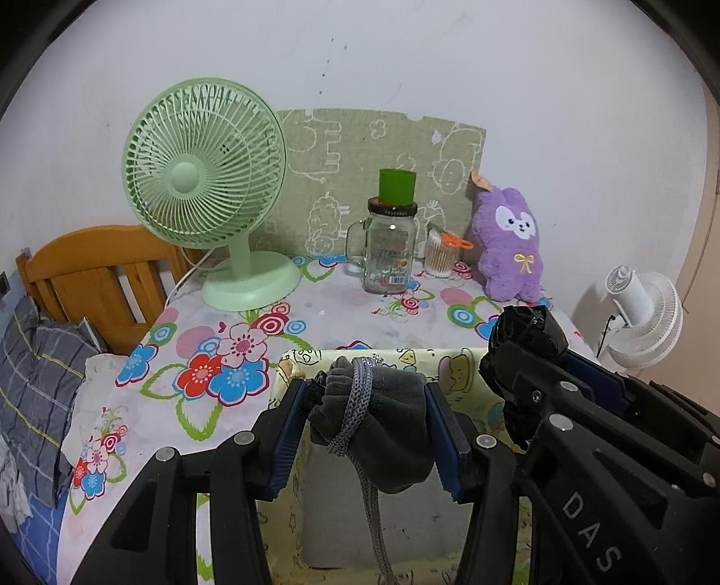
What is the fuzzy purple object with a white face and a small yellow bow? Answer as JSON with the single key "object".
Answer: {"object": "plush toy"}
Where along the depth axis is the purple plush rabbit at <510, 253>, counting from the camera? (in centimeters)
Answer: Roughly 41.0 cm
depth of the open fabric box at <405, 357>
(in centimeters)
Answer: Roughly 19.4 cm
What's the z-distance of the spot at <281, 105> from the camera? (in centimeters)
Answer: Roughly 36.0 cm
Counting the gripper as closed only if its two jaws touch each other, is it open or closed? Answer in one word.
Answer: Open
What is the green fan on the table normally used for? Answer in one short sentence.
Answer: It is used to blow air and keep people cool.
